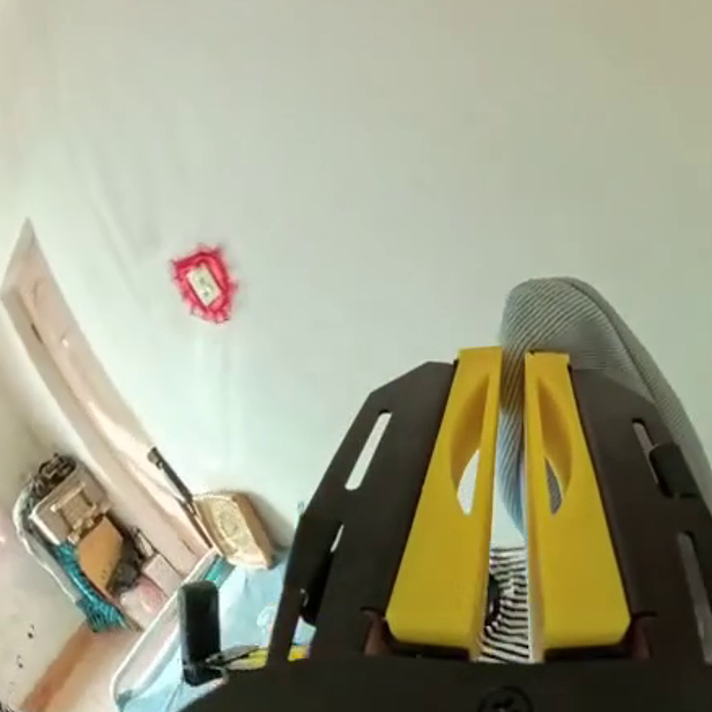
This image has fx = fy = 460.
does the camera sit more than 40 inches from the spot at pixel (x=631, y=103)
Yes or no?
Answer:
No.
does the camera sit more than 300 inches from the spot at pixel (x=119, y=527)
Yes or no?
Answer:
No.
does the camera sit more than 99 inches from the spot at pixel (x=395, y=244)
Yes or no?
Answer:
No.
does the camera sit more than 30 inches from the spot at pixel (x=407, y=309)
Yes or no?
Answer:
Yes.
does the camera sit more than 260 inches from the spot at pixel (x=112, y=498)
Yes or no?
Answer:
No.
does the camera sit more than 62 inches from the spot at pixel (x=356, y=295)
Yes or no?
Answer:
No.
